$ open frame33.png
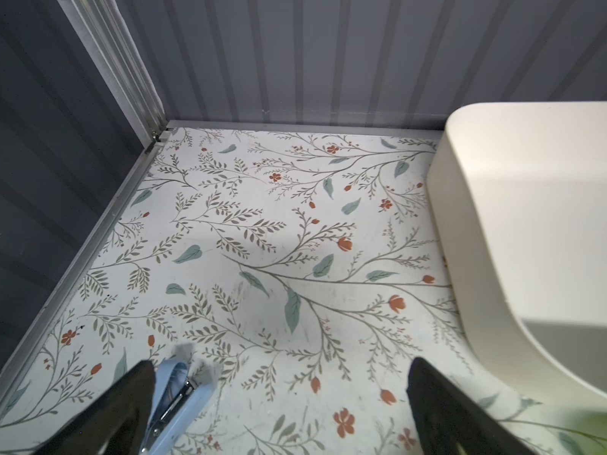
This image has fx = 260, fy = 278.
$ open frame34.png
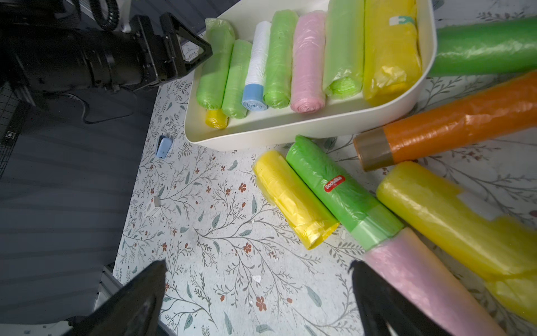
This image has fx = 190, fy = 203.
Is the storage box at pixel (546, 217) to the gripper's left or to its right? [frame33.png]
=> right
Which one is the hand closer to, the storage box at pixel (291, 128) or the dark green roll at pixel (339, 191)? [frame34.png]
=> dark green roll
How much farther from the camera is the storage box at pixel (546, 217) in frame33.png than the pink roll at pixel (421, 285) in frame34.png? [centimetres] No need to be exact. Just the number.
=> 12
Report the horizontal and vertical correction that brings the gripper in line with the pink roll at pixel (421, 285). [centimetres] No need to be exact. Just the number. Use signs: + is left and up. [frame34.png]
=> [-13, -6]
